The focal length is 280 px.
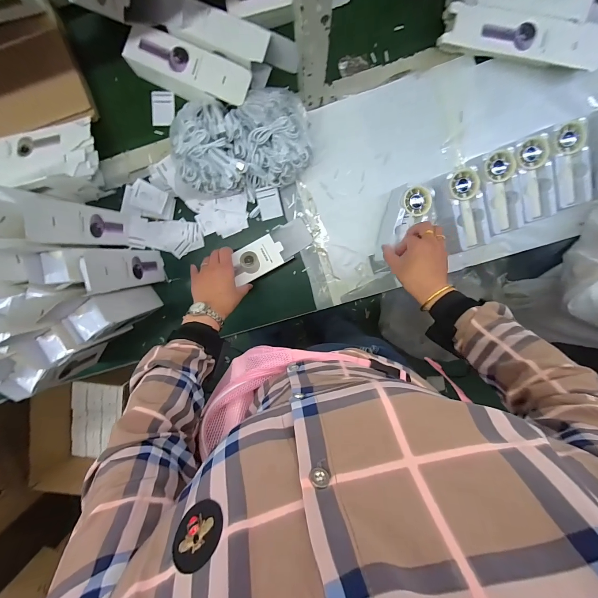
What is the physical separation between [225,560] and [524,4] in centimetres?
88.6

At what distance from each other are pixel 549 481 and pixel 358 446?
0.102 m

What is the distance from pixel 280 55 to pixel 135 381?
62.6 cm

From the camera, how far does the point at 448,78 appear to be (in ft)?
1.875

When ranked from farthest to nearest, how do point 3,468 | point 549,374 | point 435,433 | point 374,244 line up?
point 3,468, point 374,244, point 549,374, point 435,433

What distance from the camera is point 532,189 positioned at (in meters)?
0.556

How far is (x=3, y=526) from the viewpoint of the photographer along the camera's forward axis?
0.999 metres

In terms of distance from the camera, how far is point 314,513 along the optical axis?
0.162 meters

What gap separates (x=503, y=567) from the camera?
13.3 cm

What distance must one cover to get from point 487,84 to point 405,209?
0.311 m

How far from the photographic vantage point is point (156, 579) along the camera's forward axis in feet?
0.536

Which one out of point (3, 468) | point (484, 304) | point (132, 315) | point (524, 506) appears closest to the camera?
point (524, 506)

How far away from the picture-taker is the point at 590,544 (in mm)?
130

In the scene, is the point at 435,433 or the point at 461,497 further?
the point at 435,433

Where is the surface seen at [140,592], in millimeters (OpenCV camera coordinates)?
(-89, 164, 159)

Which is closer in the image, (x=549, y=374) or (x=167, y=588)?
(x=167, y=588)

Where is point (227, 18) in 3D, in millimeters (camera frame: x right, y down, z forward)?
(-131, -514, 521)

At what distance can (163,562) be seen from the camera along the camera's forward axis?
0.170 metres

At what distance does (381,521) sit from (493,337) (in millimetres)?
312

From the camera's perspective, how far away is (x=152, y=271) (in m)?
0.600

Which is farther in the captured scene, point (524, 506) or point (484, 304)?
point (484, 304)

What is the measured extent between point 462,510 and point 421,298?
1.140 feet

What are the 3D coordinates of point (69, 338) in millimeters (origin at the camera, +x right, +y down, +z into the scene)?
(-389, 67, 481)
